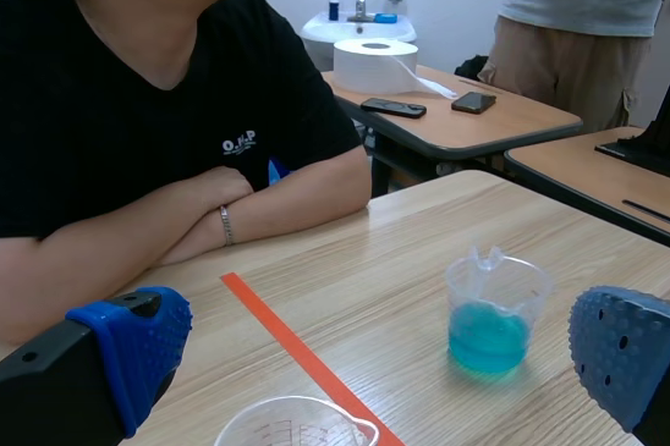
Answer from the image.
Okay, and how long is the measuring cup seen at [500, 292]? Approximately 11.7 centimeters.
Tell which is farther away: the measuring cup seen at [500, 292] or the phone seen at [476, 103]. The phone.
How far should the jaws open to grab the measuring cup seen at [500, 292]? Approximately 7.9 centimeters.
